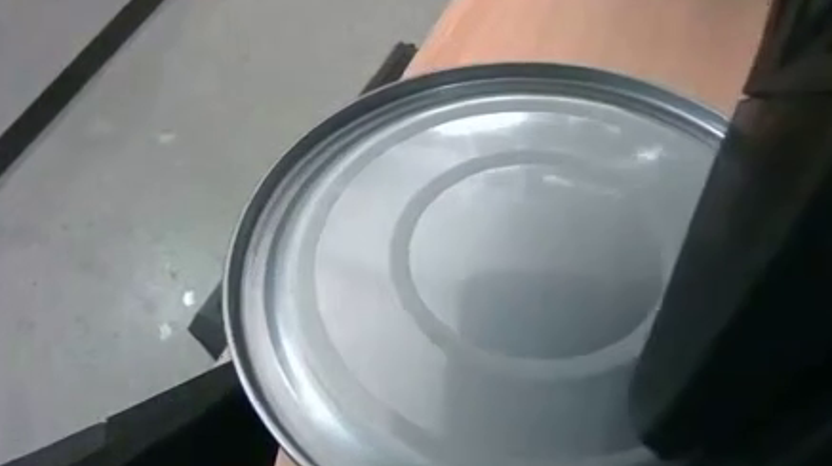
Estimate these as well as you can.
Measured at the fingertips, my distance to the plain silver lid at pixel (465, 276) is 30mm.
